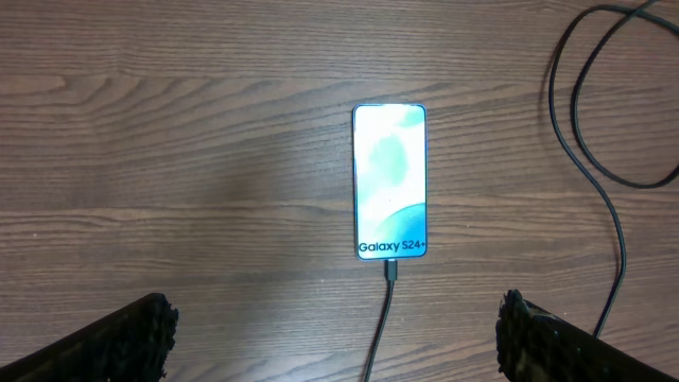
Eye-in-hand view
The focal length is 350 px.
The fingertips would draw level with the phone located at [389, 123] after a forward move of 0.270 m.
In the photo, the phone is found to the right of the gripper.
